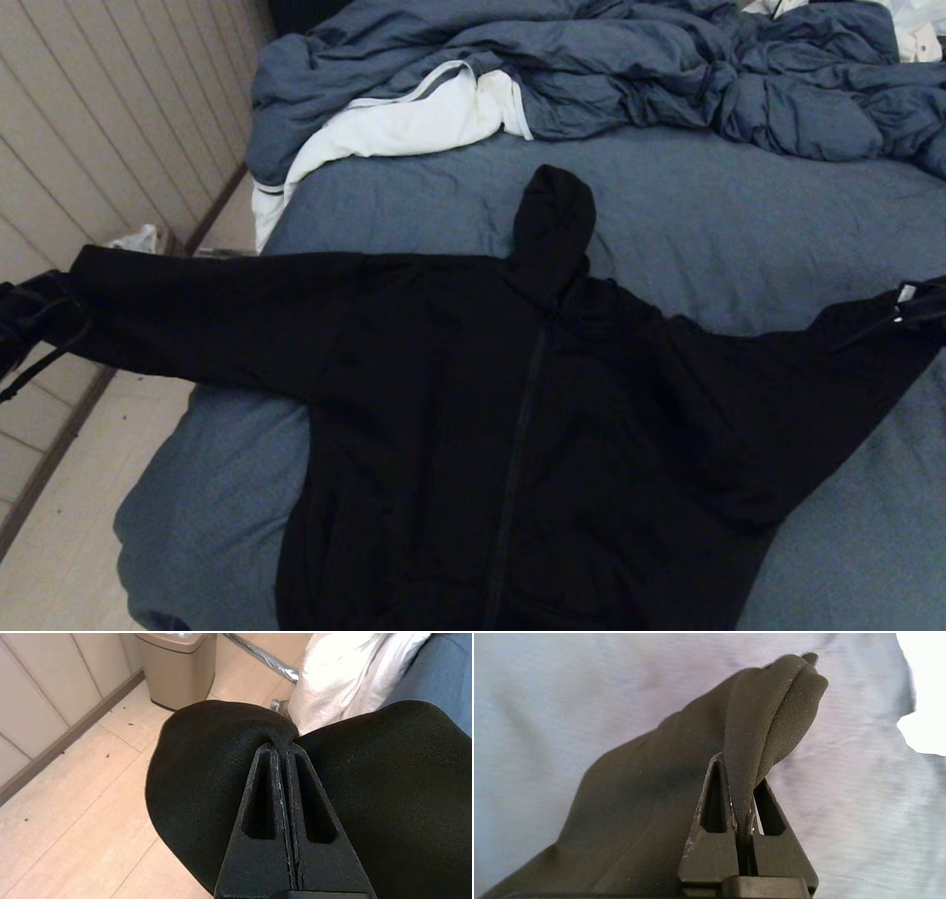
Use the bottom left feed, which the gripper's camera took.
Give me the range from the camera to point (x=415, y=693). Answer in inches.
=> 14.7 inches
Which one is farther, camera-wise: point (x=139, y=785) or point (x=332, y=669)?
=> point (x=139, y=785)
Can you tell me whether point (x=301, y=649) or point (x=443, y=650) is closer to the camera?
=> point (x=443, y=650)
Kindly provide the distance between point (x=443, y=650) and point (x=347, y=642). Answer in inches.
=> 7.9 inches
Report the depth value at point (x=347, y=642). Answer in inches.
=> 22.3 inches
Estimate the camera's range to point (x=456, y=670). Answer in inches.
=> 14.4 inches
